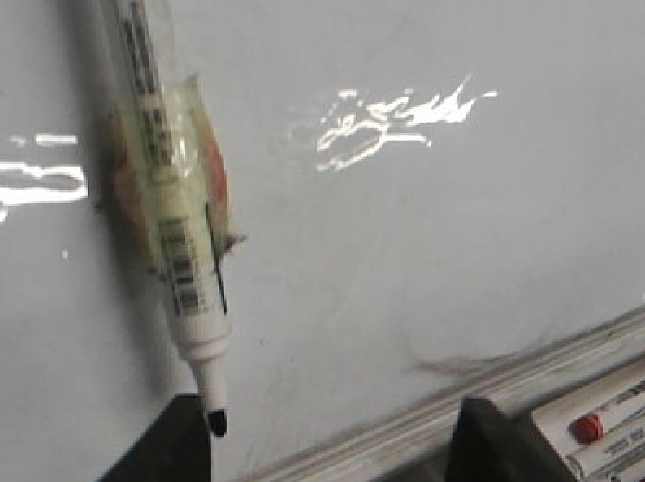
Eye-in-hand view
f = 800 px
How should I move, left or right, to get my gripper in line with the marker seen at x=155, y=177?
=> left
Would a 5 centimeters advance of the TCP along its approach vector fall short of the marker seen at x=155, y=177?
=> yes
